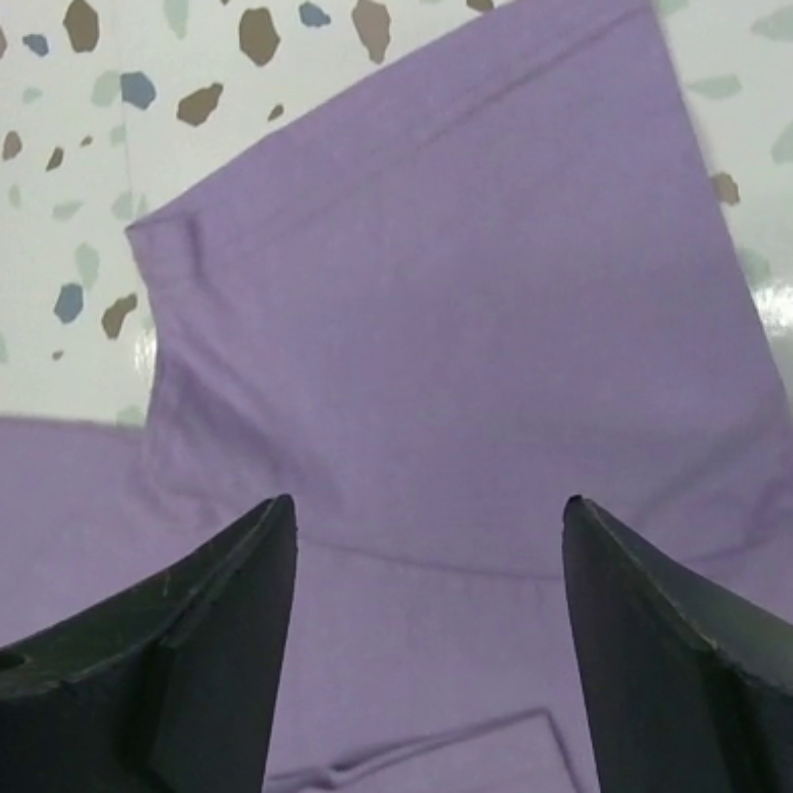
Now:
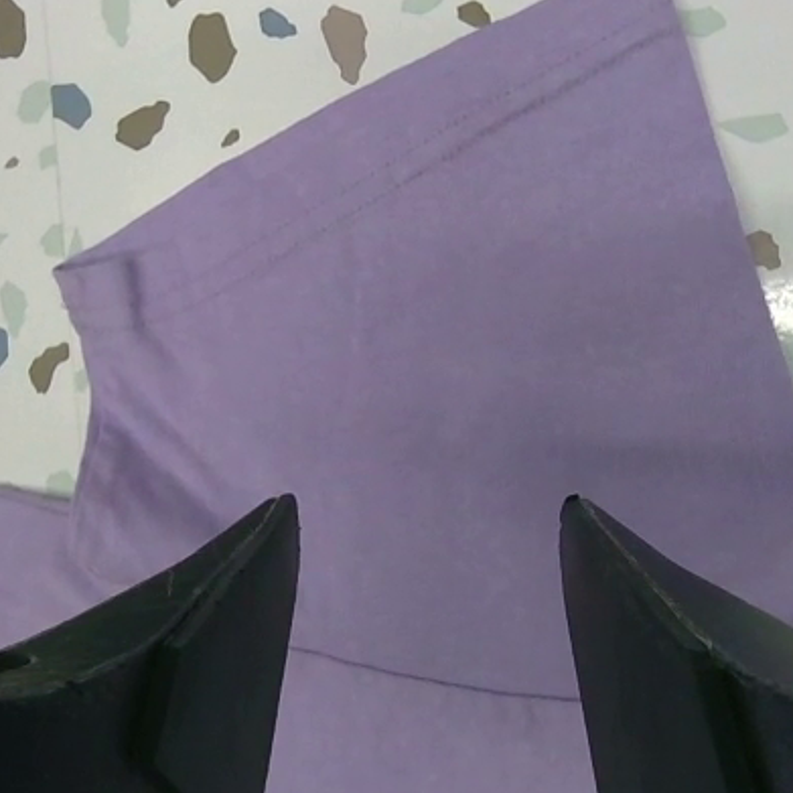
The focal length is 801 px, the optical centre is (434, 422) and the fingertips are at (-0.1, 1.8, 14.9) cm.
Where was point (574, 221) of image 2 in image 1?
[567, 171]
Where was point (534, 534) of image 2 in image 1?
[539, 439]
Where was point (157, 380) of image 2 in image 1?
[215, 321]
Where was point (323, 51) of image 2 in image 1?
[354, 37]
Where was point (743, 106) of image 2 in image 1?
[704, 69]
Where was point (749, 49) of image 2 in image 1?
[708, 22]
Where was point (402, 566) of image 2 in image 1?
[428, 471]
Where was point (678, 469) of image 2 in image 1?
[659, 377]
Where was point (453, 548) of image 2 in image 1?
[471, 454]
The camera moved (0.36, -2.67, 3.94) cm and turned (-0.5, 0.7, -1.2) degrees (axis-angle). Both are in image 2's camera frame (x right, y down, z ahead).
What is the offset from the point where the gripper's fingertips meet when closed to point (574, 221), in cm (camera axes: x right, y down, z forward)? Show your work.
In image 1: (567, 171)
Lens distortion: small
Without the rotation = (567, 171) rotated by (0.5, -0.7, 1.2) degrees = (563, 167)
Disparity in y = 167 - 221 = -54 px
Pixels from centre = 167 - 422 = -255 px
Depth = (focal length * move down - pixels from centre * move ahead) / disparity = (801 * (-2.67) - (-255) * 3.94) / (-54) = (-2138.67 - (-1004.7)) / (-54) = -1133.97 / (-54) = 21.0 cm
Right of the camera = (x - centre x) * depth / focal length = (574 - 434) * 21.0 / 801 = 3.7 cm
Down from the camera = (y - centre y) * depth / focal length = (221 - 422) * 21.0 / 801 = -5.3 cm
From the fingertips = (right, down, depth) - fingertips = (3.7, -5.3, 21.0) - (-0.1, 1.8, 14.9) = (3.8, -7.1, 6.1) cm
Between the fingers? no
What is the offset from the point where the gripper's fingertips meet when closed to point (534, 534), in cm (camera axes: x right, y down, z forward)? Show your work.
In image 1: (539, 439)
Lens distortion: small
Without the rotation = (539, 439) rotated by (0.5, -0.7, 1.2) degrees = (529, 434)
Disparity in y = 434 - 534 = -100 px
Pixels from centre = 434 - 422 = 12 px
Depth = (focal length * move down - pixels from centre * move ahead) / disparity = (801 * (-2.67) - 12 * 3.94) / (-100) = (-2138.67 - 47.28) / (-100) = -2185.95 / (-100) = 21.9 cm
Right of the camera = (x - centre x) * depth / focal length = (534 - 434) * 21.9 / 801 = 2.7 cm
Down from the camera = (y - centre y) * depth / focal length = (534 - 422) * 21.9 / 801 = 3.1 cm
From the fingertips = (right, down, depth) - fingertips = (2.7, 3.1, 21.9) - (-0.1, 1.8, 14.9) = (2.8, 1.3, 7.0) cm
Between the fingers? no
